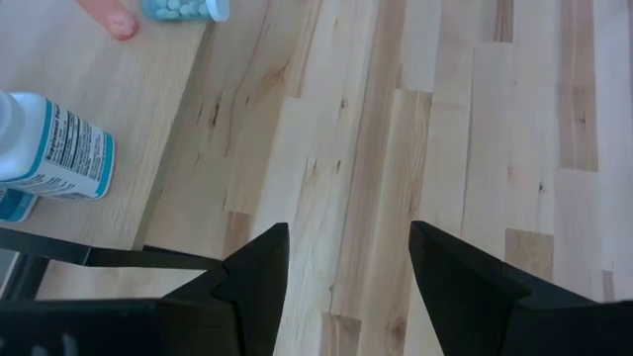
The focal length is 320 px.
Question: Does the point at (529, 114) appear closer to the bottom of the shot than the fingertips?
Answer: Nope.

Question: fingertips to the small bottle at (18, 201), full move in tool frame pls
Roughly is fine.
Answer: Shift 8 in left, 1 in down and 4 in forward.

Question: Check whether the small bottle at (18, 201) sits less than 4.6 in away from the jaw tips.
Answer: Nope

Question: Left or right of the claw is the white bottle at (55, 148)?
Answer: Confirmed: left.

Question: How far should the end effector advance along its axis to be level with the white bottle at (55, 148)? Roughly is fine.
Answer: Close to 3 in.

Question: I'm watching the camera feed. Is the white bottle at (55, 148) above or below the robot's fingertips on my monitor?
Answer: The white bottle at (55, 148) appears above the robot's fingertips in the photo.

